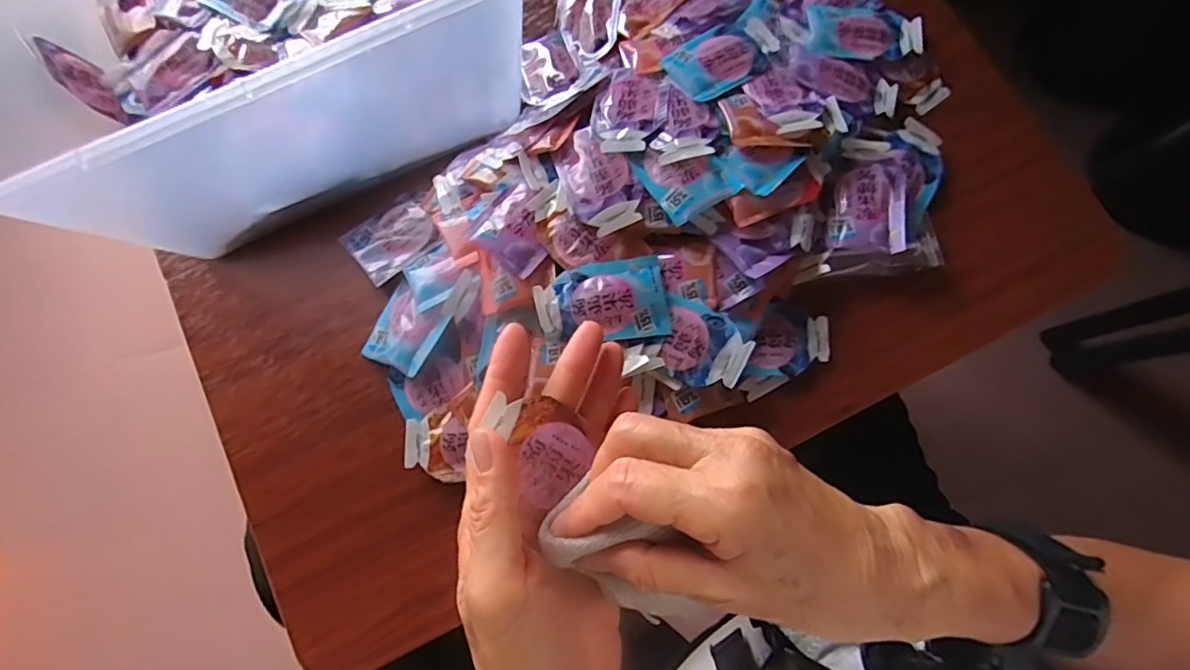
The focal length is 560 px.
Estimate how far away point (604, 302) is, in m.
0.34
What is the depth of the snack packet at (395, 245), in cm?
37.8
